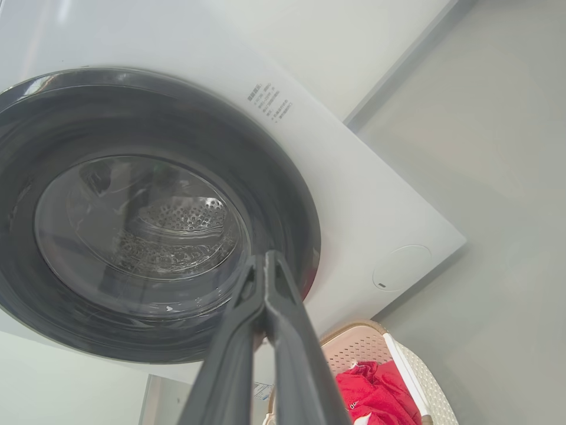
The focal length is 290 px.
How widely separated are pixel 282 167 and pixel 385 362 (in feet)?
1.424

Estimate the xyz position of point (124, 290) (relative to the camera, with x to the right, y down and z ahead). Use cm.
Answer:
(-26.3, 12.8, 45.5)

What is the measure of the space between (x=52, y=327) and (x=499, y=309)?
66.4cm

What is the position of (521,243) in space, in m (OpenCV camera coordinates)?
(0.371, 0.049, 0.466)

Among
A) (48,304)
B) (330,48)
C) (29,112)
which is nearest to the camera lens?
(29,112)

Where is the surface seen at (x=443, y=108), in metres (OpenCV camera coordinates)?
(0.385, -0.251, 0.744)

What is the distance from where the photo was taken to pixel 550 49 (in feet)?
1.924

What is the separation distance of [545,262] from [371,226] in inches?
9.91

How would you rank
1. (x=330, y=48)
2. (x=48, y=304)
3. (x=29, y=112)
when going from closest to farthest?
1. (x=29, y=112)
2. (x=48, y=304)
3. (x=330, y=48)

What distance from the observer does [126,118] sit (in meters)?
0.282

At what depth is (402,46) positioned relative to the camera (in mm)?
874

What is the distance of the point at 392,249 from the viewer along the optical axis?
1.588 ft

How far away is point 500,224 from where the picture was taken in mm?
504

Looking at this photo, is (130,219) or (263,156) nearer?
(263,156)

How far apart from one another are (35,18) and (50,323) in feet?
1.235

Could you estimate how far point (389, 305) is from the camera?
0.589m

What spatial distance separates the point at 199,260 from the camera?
503mm

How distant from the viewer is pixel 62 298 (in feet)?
1.277

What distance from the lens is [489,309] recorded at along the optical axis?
0.454 meters

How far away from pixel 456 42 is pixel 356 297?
2.433 feet

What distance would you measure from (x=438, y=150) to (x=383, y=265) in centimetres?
35.0

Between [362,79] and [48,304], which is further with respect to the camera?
[362,79]
